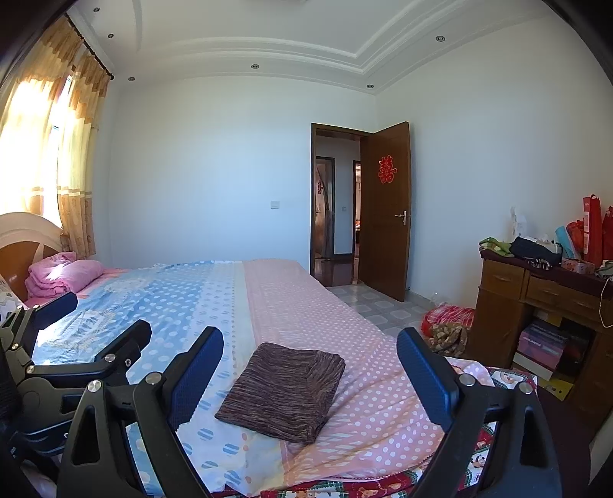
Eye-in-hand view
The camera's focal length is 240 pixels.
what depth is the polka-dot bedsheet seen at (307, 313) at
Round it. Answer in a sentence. The polka-dot bedsheet seen at (307, 313) lies at roughly 0.9 metres from the camera.
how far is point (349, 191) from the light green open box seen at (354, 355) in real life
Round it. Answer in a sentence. This photo doesn't show any light green open box.
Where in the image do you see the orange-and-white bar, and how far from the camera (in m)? There isn't an orange-and-white bar in this view.
